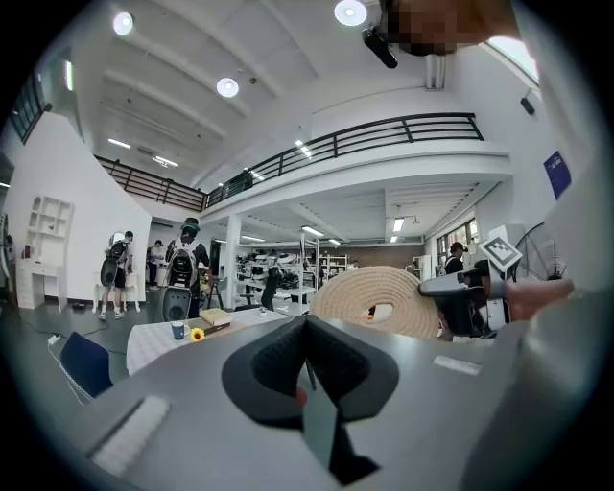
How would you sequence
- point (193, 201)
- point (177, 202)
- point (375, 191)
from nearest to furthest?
1. point (375, 191)
2. point (177, 202)
3. point (193, 201)

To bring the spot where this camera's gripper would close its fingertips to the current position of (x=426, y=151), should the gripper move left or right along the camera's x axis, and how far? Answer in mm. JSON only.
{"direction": "right", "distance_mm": 1581}

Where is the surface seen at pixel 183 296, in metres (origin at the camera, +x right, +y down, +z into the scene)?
(-1.424, 0.601, 1.324)

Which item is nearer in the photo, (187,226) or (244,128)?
(187,226)

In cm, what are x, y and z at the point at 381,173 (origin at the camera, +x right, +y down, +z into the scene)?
(103.9, -100.8, 178.2)

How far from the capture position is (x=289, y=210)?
3.847 m

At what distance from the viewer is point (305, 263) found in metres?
2.389

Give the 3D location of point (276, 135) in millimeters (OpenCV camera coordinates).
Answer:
(-1142, -4124, 4652)

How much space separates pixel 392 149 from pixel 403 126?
0.839 meters

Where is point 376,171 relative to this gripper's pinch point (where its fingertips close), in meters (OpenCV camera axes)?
(0.976, -1.101, 1.704)

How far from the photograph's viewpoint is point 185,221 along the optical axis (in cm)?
152.0

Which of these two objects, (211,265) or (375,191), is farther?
(211,265)

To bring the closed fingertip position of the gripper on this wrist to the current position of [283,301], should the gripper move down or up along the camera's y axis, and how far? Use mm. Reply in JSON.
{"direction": "down", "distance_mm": 1254}

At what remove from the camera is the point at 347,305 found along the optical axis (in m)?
0.227

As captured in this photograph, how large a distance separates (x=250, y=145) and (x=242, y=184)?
1584 mm

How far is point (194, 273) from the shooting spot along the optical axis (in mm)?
1392

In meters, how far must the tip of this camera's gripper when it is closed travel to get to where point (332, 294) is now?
0.135

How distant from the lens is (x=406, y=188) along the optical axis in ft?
7.863

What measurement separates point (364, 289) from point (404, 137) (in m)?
2.866

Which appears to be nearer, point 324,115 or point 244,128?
point 324,115

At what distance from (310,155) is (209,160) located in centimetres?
544.4

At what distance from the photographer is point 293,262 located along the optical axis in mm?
2759

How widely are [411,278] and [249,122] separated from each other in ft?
20.475

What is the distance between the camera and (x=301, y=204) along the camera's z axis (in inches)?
135.92

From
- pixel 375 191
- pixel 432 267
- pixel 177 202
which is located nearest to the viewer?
pixel 375 191

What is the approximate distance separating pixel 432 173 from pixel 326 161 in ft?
5.071

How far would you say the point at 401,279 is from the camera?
0.236 m
